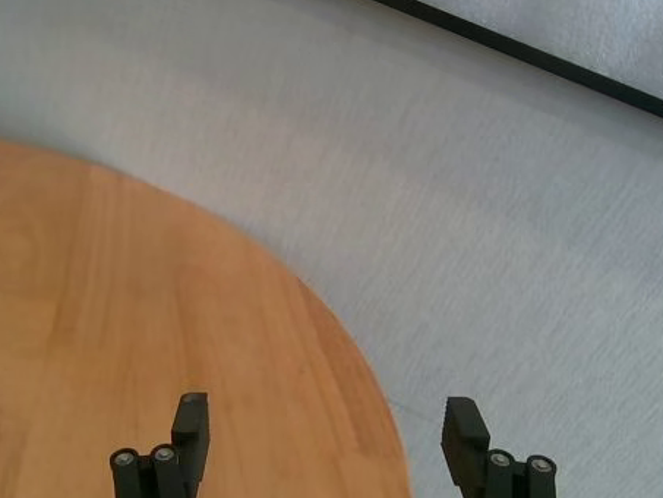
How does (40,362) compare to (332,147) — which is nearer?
(40,362)

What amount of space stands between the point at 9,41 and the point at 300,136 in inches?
12.28

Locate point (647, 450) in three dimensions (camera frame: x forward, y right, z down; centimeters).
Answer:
(57.9, 30.6, 19.6)

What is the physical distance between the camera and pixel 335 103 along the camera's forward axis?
514mm

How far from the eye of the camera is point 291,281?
1.706 feet

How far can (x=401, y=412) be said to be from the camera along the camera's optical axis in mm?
620

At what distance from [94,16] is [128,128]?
106 mm

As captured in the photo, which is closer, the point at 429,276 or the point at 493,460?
the point at 493,460

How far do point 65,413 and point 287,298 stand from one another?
0.222 m

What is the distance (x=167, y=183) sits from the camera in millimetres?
578

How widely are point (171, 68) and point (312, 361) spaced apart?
0.304 meters

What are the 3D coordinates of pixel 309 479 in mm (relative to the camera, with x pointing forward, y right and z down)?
(332, -13, 133)

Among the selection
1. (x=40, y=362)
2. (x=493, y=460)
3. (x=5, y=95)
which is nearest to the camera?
(x=493, y=460)

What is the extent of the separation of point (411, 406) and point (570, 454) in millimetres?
163

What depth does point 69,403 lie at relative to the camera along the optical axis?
0.311 metres

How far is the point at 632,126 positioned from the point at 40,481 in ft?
1.570

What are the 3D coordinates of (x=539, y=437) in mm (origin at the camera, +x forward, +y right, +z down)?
(598, 210, 191)

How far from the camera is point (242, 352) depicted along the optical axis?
16.04 inches

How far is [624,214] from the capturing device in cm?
50.0

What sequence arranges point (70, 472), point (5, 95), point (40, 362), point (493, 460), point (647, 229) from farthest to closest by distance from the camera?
point (5, 95) > point (647, 229) > point (40, 362) > point (70, 472) > point (493, 460)

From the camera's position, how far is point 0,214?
17.28 inches

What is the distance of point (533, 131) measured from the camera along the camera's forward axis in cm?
49.0

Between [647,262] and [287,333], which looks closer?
[287,333]
